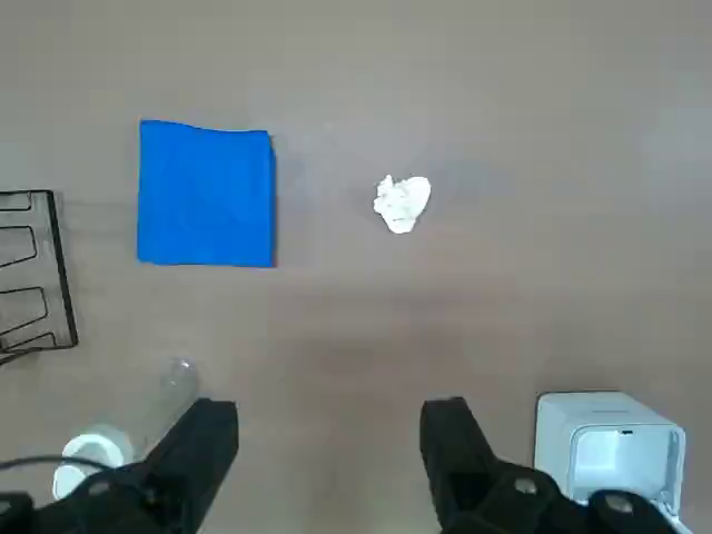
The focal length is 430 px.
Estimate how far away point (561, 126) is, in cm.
60.1
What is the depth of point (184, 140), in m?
0.577
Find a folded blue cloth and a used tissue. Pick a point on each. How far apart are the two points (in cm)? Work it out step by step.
Folded blue cloth: pixel (206, 194), depth ≈ 58.8 cm
Used tissue: pixel (401, 204), depth ≈ 61.1 cm
Difference in the image plane ≈ 26.9 cm
Depth difference = 61.1 − 58.8 = 2.3 cm
Distance = √(difference in the image plane² + depth difference²) = √(26.9² + 2.3²) = 27.0 cm
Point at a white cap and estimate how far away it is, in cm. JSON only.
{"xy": [100, 446], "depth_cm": 41.9}
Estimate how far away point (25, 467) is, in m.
0.661
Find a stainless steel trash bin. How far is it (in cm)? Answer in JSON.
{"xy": [606, 445], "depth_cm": 66.0}
